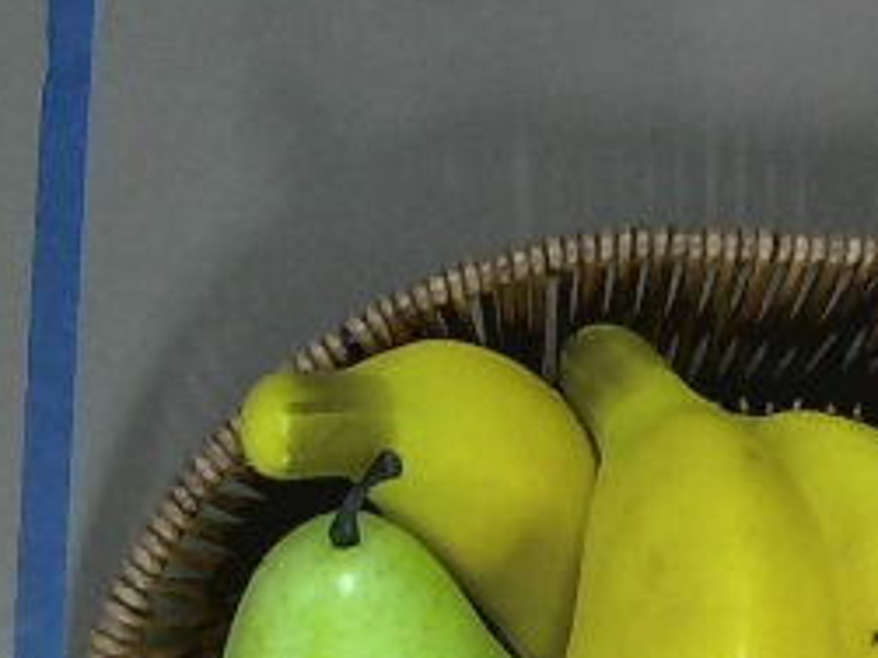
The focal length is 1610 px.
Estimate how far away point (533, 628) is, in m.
0.282
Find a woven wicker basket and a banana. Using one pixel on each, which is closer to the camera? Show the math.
Woven wicker basket: pixel (767, 316), depth ≈ 31.3 cm
Banana: pixel (494, 488), depth ≈ 27.6 cm
Compare the depths: 27.6 < 31.3
Closer: banana
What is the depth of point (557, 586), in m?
0.279
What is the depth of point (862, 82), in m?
0.343
